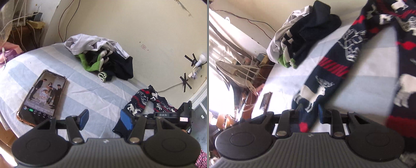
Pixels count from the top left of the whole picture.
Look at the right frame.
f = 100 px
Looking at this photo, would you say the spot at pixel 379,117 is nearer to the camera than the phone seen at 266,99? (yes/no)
yes
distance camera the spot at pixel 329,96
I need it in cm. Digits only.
14
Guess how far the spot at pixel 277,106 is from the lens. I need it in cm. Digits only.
26
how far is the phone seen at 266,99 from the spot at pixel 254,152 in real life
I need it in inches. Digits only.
13
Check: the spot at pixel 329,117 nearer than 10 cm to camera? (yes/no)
yes
